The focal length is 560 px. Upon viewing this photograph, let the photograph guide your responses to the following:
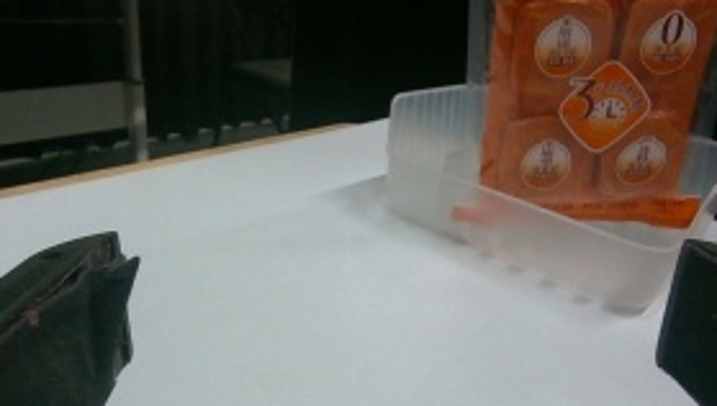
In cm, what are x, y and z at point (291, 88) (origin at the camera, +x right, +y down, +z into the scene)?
(-19.6, -33.2, 165.1)

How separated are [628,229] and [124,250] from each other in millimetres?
378

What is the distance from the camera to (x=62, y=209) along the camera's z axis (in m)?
0.409

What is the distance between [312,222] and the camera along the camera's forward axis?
0.434m

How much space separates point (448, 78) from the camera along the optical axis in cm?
154.5

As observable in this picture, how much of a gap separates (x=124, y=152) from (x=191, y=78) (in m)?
0.475

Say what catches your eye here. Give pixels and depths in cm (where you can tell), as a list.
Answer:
- clear plastic tub (571, 232)
- orange snack bag (597, 73): 37.0 cm

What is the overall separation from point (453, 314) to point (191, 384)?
15.8cm

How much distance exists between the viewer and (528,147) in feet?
1.272

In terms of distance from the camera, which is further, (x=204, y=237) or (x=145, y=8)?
(x=145, y=8)

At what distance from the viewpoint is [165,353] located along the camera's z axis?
0.899 ft

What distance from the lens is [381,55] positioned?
156.4 centimetres

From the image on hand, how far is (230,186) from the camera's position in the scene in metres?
0.485

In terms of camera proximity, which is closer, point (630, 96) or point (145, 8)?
point (630, 96)

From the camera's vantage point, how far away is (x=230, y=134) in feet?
8.649

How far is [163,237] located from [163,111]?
2.210 meters

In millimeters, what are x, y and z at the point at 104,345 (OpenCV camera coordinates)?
(-36, 20, 76)

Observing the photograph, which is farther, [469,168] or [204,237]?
[469,168]
